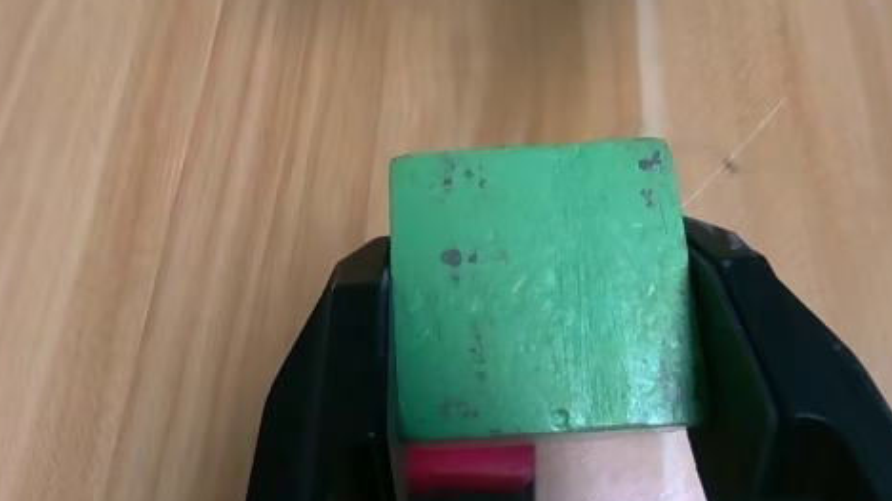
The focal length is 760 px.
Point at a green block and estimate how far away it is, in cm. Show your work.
Pixel: (544, 286)
Endpoints: (391, 300), (689, 280)
Size in pixels = sqrt((689 - 391)**2 + (300 - 280)**2) = 299 px
True size ~ 4.0 cm
Distance from the camera = focal length * true size / size in pixels = 760 * 4.0 / 299 = 10.2 cm
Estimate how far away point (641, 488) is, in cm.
18.5
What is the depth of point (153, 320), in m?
0.205
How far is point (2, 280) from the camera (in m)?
0.210
